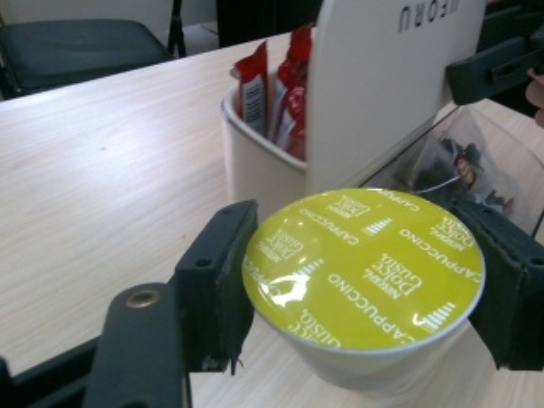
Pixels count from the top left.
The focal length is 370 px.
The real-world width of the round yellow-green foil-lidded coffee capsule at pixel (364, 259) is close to 2 in.
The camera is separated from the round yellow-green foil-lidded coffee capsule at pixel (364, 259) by 3 in.
